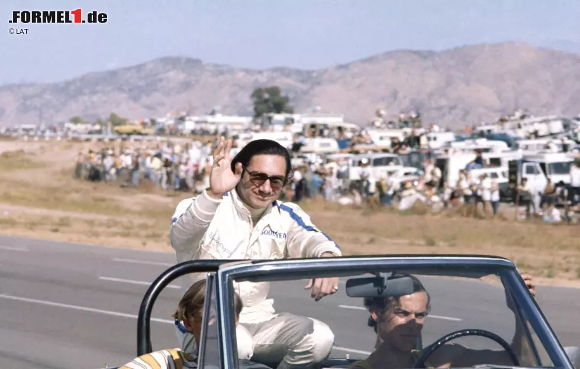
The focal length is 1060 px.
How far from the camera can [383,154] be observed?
4009 cm

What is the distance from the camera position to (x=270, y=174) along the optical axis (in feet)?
15.9

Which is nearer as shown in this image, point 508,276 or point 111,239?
point 508,276

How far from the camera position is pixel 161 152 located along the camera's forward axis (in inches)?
1740

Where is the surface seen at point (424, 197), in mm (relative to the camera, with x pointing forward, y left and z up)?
(31344, -3982, -376)

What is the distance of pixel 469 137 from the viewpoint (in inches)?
2200

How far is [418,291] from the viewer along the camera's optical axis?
3797 mm

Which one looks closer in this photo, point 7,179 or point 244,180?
point 244,180

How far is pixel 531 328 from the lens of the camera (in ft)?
12.4

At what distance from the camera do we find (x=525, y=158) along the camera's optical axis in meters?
34.1

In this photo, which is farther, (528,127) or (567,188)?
(528,127)

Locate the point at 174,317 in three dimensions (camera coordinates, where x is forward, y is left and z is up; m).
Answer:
(4.40, 0.48, -0.55)

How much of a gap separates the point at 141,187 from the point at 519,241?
22.1m

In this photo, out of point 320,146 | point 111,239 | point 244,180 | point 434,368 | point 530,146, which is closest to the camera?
point 434,368

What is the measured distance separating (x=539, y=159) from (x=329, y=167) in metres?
7.29

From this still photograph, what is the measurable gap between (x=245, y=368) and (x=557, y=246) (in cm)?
2062

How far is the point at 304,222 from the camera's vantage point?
494cm

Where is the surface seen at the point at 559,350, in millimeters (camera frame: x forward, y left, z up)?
(3668, -933, -574)

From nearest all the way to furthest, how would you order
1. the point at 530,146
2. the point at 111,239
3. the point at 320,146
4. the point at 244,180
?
the point at 244,180
the point at 111,239
the point at 530,146
the point at 320,146

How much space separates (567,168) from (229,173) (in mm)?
29517

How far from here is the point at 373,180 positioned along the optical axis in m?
33.6

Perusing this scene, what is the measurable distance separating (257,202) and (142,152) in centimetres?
4292

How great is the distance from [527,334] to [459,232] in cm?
2291
